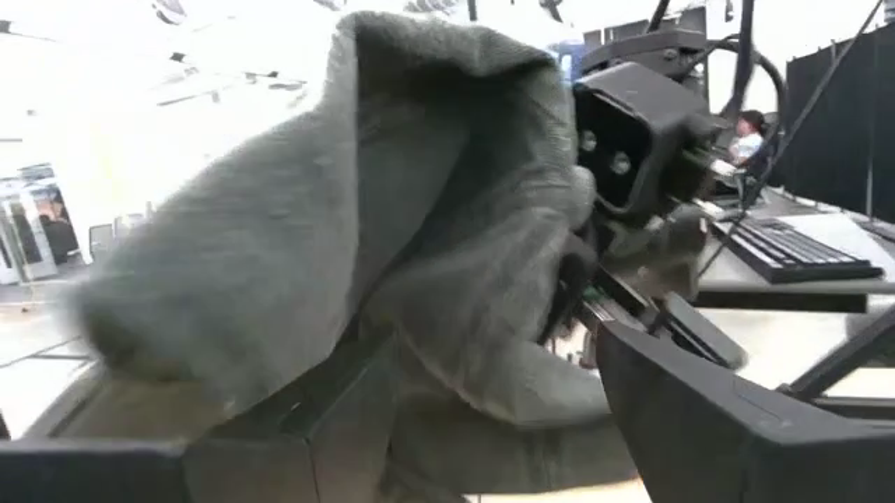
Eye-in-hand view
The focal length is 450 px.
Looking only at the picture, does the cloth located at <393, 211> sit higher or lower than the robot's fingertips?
Higher.
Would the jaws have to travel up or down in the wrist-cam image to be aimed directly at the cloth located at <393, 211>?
Up.
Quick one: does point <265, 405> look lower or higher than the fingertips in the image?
Lower.
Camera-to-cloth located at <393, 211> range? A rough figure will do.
11 cm.
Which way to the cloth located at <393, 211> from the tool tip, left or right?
Left.
